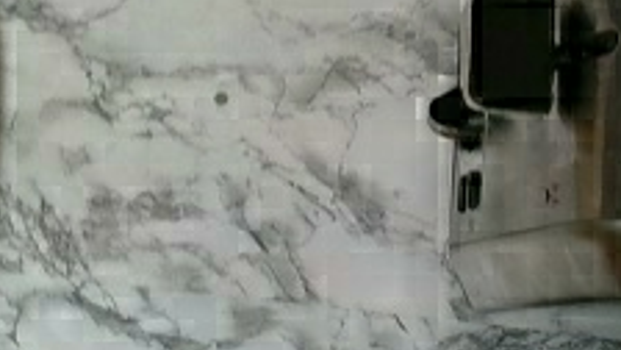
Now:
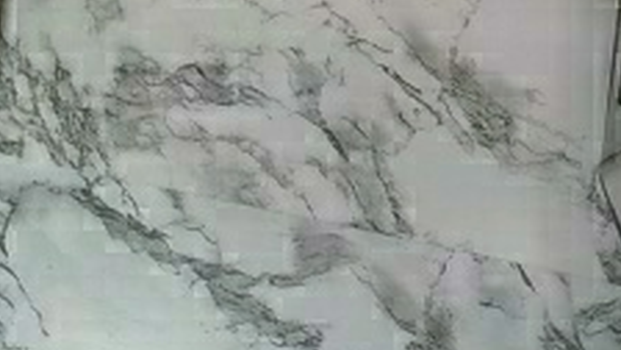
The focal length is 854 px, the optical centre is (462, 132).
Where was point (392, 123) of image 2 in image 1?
[299, 223]
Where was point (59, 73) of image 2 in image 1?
[45, 208]
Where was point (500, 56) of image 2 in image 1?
[373, 168]
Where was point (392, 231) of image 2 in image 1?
[304, 301]
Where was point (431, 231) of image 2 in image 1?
[332, 298]
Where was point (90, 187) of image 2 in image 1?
[77, 290]
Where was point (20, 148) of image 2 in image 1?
[20, 266]
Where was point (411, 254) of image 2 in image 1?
[318, 315]
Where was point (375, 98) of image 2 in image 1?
[286, 206]
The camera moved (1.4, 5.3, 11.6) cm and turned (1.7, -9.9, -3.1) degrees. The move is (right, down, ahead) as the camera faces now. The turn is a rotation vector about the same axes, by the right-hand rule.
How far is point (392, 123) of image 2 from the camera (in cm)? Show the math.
In image 1: (299, 223)
Lens distortion: small
Without the rotation = (299, 223) rotated by (-1.7, 9.9, 3.1) degrees = (443, 242)
Parallax in y = 242 − 123 = 119 px
Pixels from centre = 242 − 132 = 110 px
Depth = (focal length × move down − pixels from centre × move ahead) / parallax = (854 × 5.3 − 110 × 11.6) / 119 = (4526.2 − 1276) / 119 = 3250.2 / 119 = 27.3 cm
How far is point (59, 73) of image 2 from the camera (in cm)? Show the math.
In image 1: (45, 208)
Lens distortion: small
Without the rotation = (45, 208) rotated by (-1.7, 9.9, 3.1) degrees = (210, 210)
Parallax in x = 210 − 59 = 151 px
Pixels from centre = 210 − 462 = -252 px
Depth = (focal length × move right − pixels from centre × move ahead) / parallax = (854 × 1.4 − (-252) × 11.6) / 151 = (1195.6 − (-2923.2)) / 151 = 4118.8 / 151 = 27.3 cm
